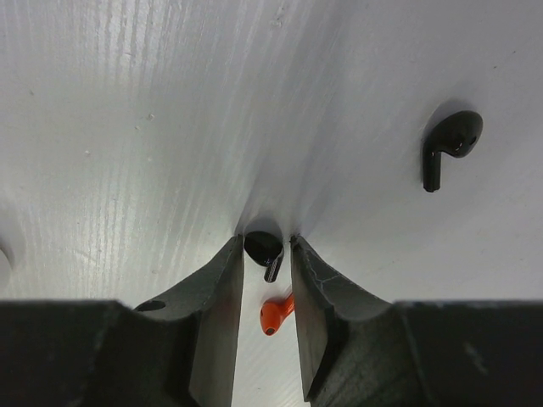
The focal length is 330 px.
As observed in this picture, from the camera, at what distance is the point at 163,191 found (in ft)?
0.431

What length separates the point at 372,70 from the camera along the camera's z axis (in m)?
0.104

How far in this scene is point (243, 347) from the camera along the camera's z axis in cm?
20.7

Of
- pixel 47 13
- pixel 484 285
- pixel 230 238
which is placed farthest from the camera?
pixel 484 285

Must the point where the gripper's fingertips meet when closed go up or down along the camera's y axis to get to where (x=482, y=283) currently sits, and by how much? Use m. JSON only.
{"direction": "down", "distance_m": 0.024}

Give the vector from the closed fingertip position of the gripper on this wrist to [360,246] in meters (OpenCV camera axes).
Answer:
(0.043, 0.002, 0.003)

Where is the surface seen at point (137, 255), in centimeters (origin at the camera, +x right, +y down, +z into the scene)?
(-6.2, 2.4, 15.4)

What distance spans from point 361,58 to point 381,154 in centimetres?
3.6

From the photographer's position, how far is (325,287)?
87 mm

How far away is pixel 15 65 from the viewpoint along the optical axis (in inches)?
3.97

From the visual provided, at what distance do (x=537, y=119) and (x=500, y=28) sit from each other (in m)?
0.038

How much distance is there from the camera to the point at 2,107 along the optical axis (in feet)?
0.357

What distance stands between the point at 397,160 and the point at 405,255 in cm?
5.5

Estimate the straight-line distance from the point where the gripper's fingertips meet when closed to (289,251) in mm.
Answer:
12

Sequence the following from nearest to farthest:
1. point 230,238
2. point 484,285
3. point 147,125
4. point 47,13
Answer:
point 47,13
point 147,125
point 230,238
point 484,285

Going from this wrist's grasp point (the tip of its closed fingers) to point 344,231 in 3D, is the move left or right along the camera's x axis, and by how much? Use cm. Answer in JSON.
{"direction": "right", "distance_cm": 3.4}

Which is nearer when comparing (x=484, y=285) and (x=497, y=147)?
(x=497, y=147)

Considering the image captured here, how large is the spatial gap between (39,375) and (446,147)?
120 mm

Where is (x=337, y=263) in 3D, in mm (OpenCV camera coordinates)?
(32, 28, 159)

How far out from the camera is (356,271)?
0.535 feet

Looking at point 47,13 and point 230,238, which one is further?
point 230,238

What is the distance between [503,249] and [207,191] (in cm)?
14.0

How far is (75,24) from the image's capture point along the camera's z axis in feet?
0.309

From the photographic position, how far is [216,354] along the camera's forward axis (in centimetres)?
7.1

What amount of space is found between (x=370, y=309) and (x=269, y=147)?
7.0 centimetres

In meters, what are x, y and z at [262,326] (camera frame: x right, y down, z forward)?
(-0.005, 0.064, 0.173)
